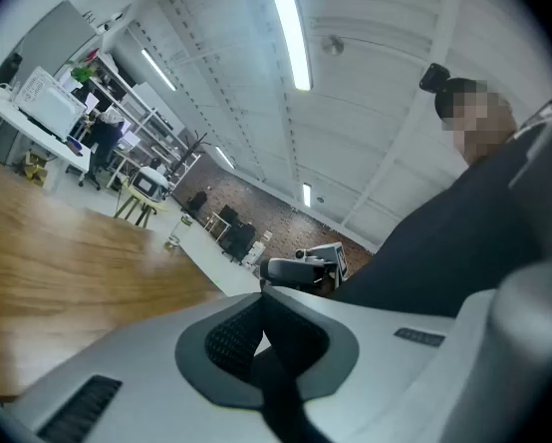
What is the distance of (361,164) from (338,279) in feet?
8.671

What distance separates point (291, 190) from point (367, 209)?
8.012 feet

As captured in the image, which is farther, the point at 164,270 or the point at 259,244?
the point at 259,244

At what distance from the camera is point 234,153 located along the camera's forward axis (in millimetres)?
4823

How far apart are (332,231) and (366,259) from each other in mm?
1424

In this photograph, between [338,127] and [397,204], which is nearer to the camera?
[338,127]

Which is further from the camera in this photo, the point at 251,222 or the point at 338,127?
the point at 251,222

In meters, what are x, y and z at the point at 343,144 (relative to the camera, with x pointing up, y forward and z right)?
(1.208, 2.136, 1.082)

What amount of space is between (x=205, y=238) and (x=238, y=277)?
1609mm

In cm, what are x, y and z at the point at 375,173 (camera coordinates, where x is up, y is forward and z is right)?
(78.6, 222.4, 166.0)

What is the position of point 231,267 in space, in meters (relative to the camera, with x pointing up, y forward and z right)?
(-1.218, 3.717, -1.138)

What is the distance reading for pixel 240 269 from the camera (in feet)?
13.101

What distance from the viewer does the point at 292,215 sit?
4993 mm

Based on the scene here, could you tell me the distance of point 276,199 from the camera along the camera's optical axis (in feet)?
16.896

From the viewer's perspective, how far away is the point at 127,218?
121.9 centimetres

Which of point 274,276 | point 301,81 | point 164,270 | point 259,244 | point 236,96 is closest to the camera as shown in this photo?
point 274,276

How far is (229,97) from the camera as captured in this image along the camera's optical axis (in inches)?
95.20

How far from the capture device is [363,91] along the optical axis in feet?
4.030

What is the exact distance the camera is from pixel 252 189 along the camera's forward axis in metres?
5.219

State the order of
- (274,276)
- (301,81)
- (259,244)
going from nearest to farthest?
(274,276) → (301,81) → (259,244)

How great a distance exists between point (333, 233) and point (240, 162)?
406.8cm

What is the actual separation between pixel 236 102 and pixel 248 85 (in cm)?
63.5

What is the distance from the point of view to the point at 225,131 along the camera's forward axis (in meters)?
3.808
